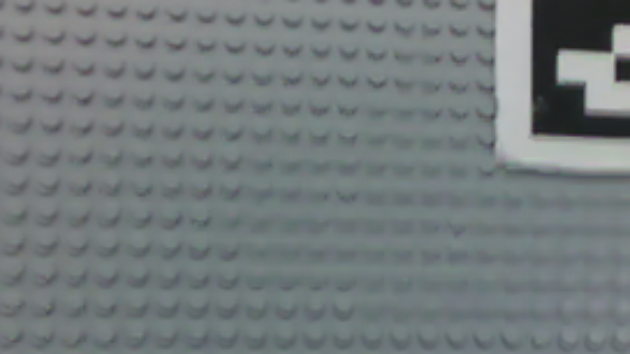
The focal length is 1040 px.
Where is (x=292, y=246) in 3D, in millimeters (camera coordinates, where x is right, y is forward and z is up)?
(-6, 286, -19)

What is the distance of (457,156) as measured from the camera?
0.295 meters

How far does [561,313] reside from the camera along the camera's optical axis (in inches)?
11.42

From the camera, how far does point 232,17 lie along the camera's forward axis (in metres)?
0.294

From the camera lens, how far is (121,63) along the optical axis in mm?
289

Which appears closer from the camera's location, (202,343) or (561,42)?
(202,343)

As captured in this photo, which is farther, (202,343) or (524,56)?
(524,56)

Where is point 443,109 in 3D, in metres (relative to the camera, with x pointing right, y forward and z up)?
(0.037, 0.299, 0.019)

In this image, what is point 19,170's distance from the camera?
28.1 cm

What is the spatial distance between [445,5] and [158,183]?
97 mm

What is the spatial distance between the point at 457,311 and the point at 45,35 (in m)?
0.134

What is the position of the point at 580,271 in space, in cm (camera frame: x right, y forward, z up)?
(7.6, 29.5, -2.7)

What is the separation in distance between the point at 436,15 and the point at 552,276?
0.082 meters

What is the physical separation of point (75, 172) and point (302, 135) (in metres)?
0.062

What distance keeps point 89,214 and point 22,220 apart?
0.057 feet

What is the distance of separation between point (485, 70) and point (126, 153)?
4.09 inches

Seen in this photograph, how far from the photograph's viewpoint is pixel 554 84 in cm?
30.1

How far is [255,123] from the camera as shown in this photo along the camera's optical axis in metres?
0.291

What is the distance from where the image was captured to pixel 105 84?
0.288m

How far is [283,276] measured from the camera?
0.284 m
